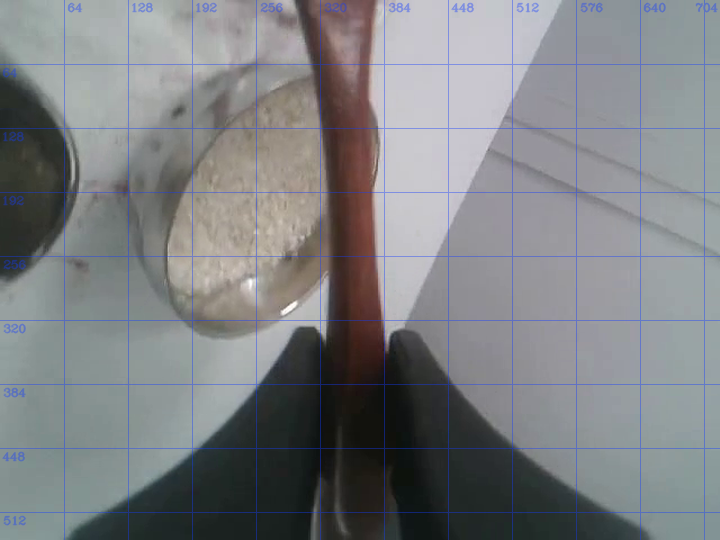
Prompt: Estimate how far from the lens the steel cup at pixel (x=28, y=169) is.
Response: It's 164 millimeters away.

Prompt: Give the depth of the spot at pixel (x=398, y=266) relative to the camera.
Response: About 564 millimeters from the camera.

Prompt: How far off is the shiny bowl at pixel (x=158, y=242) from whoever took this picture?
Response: Looks like 229 millimeters.

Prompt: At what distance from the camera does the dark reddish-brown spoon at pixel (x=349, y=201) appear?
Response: That's 102 millimeters.

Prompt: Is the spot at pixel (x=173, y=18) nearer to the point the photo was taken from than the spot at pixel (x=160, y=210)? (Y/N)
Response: N

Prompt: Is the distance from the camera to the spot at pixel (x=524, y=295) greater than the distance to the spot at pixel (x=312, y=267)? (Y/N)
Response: Y

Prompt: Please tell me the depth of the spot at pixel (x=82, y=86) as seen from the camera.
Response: Roughly 241 millimeters from the viewpoint.

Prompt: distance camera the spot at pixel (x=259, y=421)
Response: Depth: 83 millimeters.

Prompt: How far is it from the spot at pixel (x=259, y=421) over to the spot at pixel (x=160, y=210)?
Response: ~161 millimeters

